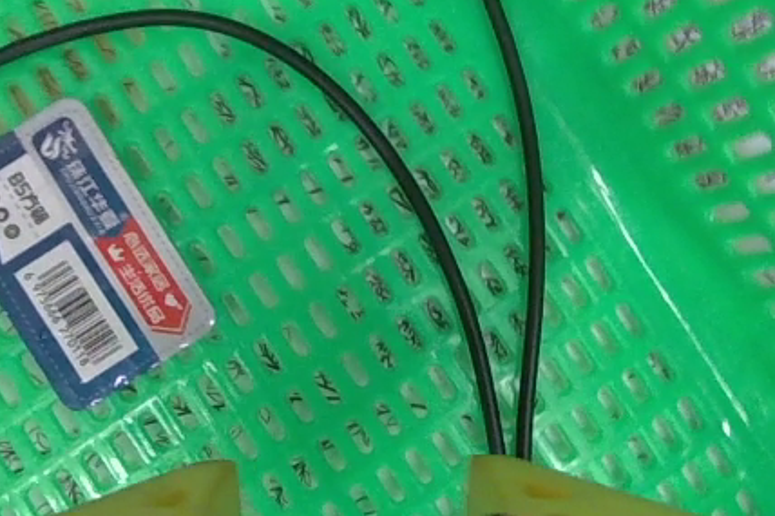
[request] Pushing it toward the image centre, which direction does the sticker at (44, 209) go: left or right?
[reply] right
[request] If a spotlight crossed the photo starting at the right edge, would it light the sticker at (44, 209) after or before lighting the centre?
[reply] after
